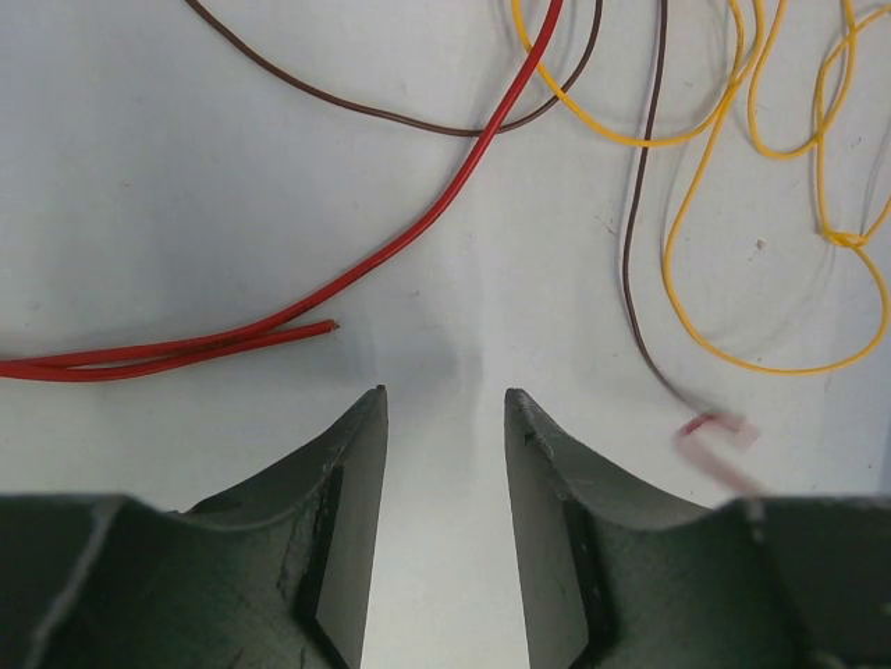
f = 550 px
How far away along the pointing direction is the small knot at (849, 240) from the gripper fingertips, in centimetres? Approx. 8.8 centimetres.
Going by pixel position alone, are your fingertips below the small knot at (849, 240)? Yes.
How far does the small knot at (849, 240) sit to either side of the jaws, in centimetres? Right by 16.5 centimetres.
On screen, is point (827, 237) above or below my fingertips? Above.
